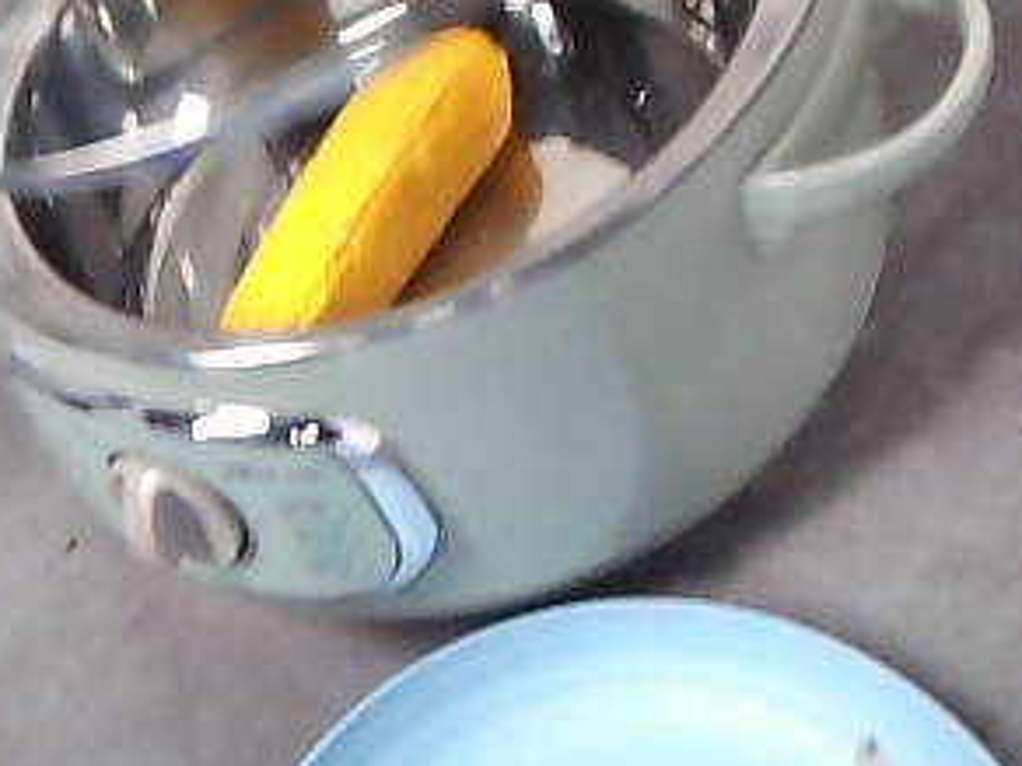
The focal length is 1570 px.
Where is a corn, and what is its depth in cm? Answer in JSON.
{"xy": [411, 141], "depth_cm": 43.7}
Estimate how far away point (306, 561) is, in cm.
39.7
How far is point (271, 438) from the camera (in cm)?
36.3
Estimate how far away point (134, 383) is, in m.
0.372
